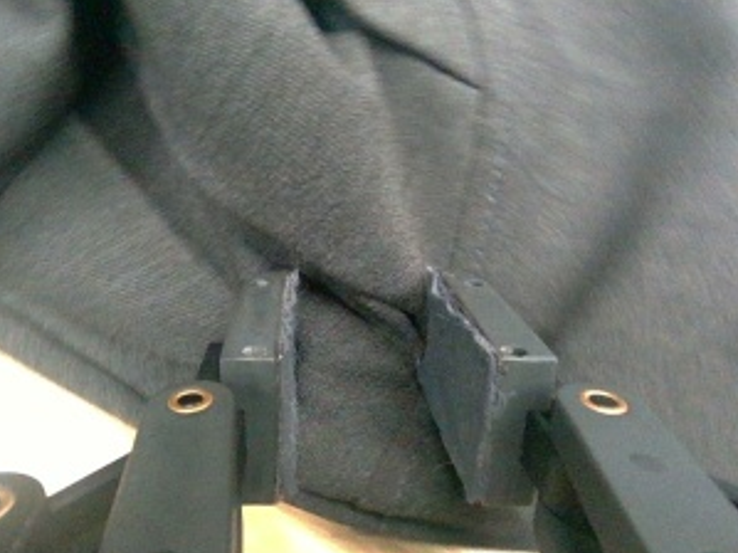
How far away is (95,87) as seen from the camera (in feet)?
0.395

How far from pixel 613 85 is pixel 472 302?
0.388 feet

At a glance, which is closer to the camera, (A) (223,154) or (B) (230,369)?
(B) (230,369)

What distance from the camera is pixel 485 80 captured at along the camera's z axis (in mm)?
146

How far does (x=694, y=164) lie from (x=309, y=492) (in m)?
0.142

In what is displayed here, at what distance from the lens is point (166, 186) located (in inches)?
4.47

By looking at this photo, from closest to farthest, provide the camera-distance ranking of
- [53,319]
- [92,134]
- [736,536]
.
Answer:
[736,536] → [53,319] → [92,134]

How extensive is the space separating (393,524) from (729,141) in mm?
151

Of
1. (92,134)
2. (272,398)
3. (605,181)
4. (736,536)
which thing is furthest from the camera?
(605,181)

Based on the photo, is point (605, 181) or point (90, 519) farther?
point (605, 181)

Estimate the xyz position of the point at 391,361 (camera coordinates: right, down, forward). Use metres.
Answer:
(0.004, 0.018, 0.111)

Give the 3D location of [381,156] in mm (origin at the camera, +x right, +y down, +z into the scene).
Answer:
(2, -24, 108)

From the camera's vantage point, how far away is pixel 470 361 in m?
0.083

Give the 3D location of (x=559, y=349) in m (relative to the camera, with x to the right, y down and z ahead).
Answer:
(0.044, 0.017, 0.130)

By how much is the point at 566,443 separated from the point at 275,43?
0.275ft

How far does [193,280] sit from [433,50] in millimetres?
87

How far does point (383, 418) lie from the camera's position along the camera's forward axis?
0.343 feet

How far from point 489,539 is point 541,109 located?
11.1 cm

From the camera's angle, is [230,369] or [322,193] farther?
[322,193]

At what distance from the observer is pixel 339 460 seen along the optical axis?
99 millimetres

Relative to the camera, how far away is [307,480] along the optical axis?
0.098m

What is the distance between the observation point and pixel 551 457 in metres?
0.071

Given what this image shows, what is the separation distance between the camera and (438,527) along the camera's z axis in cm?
9.9
